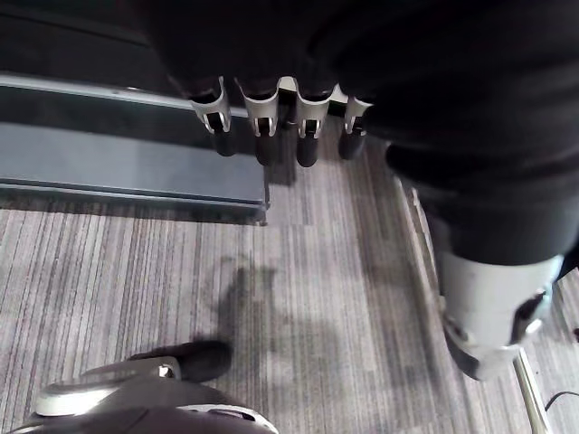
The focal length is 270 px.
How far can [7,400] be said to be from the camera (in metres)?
0.430

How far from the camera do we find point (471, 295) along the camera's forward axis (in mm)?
88

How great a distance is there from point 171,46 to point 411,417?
2.630ft

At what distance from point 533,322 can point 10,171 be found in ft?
2.055

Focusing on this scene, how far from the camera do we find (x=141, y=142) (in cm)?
50.0

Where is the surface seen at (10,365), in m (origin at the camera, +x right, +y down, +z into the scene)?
(-0.476, 0.234, 0.446)

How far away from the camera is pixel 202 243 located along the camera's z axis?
613 mm

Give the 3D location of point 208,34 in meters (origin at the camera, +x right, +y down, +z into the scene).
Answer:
(-0.022, -0.046, 0.067)

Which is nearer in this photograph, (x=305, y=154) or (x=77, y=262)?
(x=305, y=154)

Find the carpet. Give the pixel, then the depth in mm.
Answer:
(136, 271), 553 mm

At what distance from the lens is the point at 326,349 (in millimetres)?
623

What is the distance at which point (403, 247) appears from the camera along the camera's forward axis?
79.6cm

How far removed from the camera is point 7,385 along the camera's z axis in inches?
17.18

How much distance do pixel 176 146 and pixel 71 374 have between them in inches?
17.27

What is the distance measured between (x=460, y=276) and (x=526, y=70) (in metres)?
0.059

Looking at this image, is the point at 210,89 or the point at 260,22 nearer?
the point at 260,22

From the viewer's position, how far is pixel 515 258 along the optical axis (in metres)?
0.074

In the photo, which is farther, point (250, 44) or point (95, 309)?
point (95, 309)
